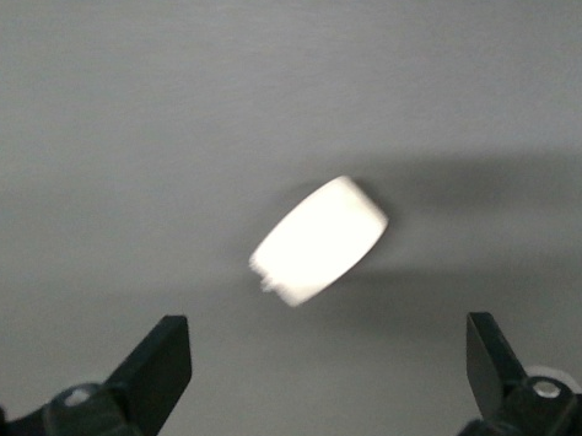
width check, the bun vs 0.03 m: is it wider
yes
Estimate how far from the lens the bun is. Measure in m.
0.231 m
